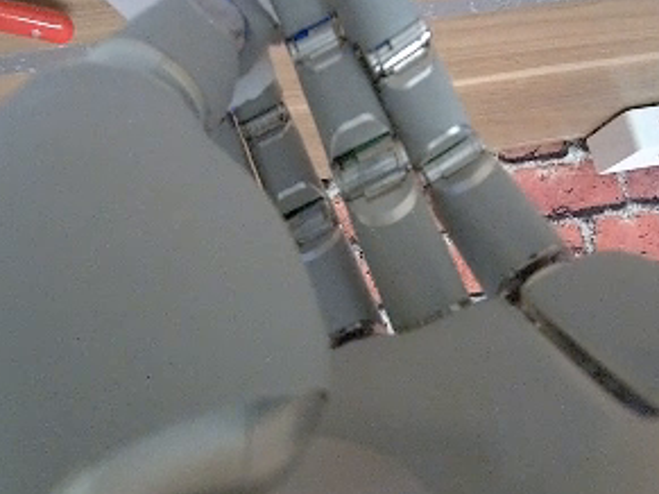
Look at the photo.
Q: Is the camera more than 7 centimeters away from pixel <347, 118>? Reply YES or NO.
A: YES
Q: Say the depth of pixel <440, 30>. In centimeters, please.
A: 35 centimeters
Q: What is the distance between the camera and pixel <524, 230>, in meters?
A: 0.10 meters
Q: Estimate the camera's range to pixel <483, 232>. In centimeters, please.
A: 10 centimeters
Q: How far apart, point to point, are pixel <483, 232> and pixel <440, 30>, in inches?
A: 11 inches
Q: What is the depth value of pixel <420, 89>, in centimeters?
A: 11 centimeters
